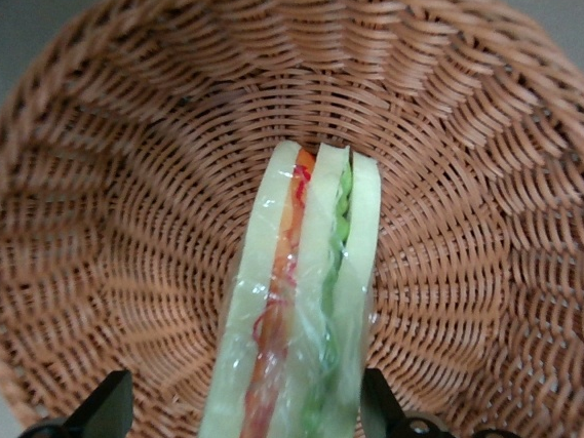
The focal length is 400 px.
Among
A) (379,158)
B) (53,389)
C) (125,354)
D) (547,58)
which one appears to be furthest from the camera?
(125,354)

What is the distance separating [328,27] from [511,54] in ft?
0.220

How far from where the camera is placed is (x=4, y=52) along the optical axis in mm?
210

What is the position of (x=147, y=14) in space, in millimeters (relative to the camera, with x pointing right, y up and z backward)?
(-53, 75, -145)

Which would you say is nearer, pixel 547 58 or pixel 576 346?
pixel 547 58

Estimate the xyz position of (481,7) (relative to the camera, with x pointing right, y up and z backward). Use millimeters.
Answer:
(64, 71, -131)

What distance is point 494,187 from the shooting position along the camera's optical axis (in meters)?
0.183

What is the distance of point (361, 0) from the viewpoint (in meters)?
0.140

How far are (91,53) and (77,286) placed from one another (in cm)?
12.5

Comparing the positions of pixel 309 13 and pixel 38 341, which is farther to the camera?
pixel 38 341

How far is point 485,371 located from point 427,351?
0.031 metres

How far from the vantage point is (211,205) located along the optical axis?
0.662 feet

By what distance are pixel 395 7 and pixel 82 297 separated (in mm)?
207

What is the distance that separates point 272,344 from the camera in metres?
0.137

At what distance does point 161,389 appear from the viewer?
0.236m

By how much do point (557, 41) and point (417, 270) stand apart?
0.411 ft

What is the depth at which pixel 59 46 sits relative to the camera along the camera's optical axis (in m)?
0.152

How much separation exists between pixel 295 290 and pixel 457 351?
0.382 feet

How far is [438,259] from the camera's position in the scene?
198 millimetres

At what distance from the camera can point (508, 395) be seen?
0.640 ft

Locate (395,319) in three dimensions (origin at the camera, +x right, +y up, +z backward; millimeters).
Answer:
(54, -53, -207)

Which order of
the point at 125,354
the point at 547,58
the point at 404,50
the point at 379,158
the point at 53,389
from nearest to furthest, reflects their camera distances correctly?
the point at 547,58
the point at 404,50
the point at 379,158
the point at 53,389
the point at 125,354

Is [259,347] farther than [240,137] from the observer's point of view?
No
